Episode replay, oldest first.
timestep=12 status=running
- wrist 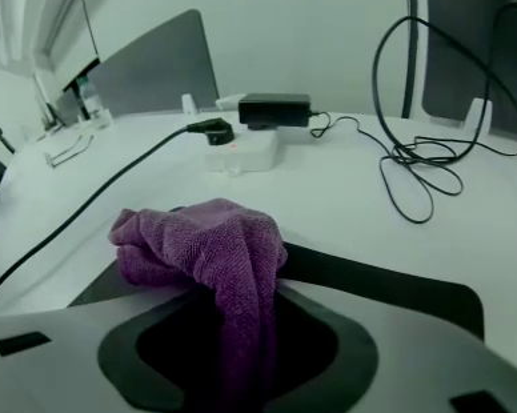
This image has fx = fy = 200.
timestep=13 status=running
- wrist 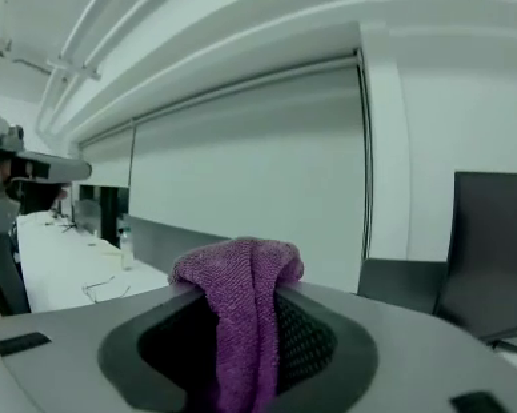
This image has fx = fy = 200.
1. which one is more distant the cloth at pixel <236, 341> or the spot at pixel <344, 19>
the spot at pixel <344, 19>
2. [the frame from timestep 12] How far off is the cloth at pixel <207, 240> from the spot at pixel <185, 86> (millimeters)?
roughly 507mm
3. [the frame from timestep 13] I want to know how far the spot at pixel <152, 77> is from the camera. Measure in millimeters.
roughly 1050mm
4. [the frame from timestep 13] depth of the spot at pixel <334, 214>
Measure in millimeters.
roughly 823mm
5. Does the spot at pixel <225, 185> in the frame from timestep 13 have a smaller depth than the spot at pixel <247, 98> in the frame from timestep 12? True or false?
false
